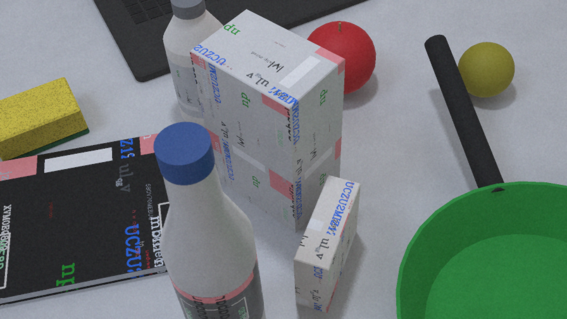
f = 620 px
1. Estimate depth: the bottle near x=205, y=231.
356 mm
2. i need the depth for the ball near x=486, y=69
610 mm
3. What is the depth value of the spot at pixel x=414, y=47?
707 mm
